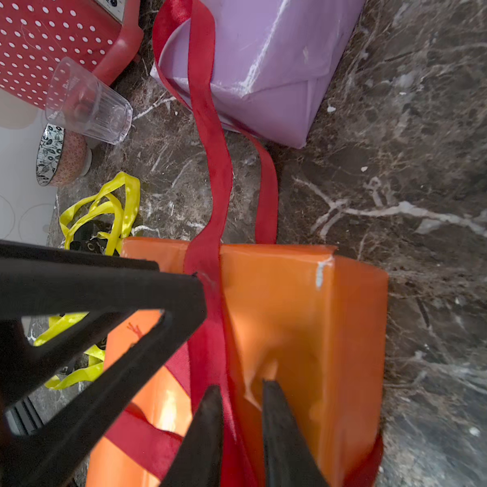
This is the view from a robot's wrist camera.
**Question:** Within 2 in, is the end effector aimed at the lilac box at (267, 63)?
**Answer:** No

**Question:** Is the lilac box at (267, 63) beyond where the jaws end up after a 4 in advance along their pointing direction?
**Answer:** Yes

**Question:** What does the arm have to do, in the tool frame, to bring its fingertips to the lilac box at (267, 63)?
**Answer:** Right 0.6 in / up 4.1 in / forward 5.3 in

